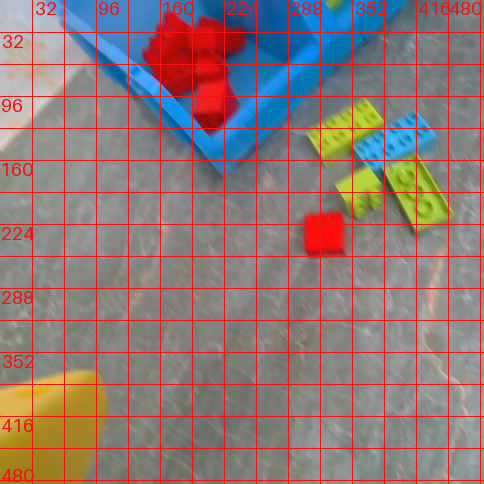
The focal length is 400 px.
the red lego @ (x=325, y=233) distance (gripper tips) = 0.233 m
